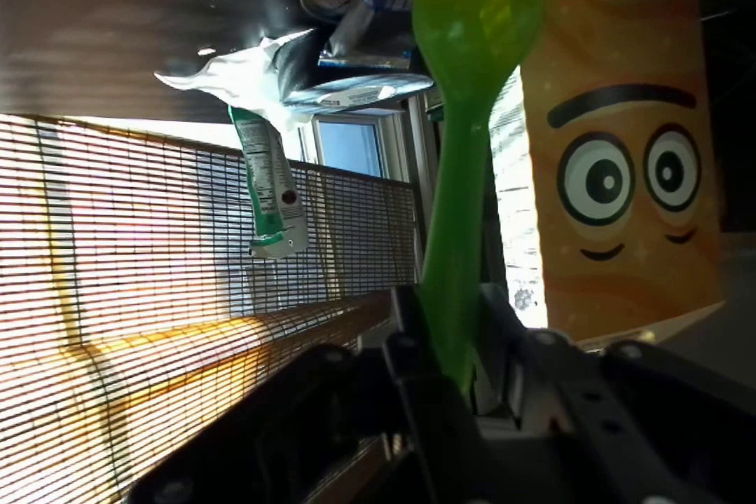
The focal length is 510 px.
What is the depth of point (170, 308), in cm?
126.3
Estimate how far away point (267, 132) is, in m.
0.689
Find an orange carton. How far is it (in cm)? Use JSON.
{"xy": [623, 176], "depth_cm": 39.5}
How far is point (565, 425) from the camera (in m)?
0.092
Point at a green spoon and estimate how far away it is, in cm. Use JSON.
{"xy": [458, 176], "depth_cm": 16.1}
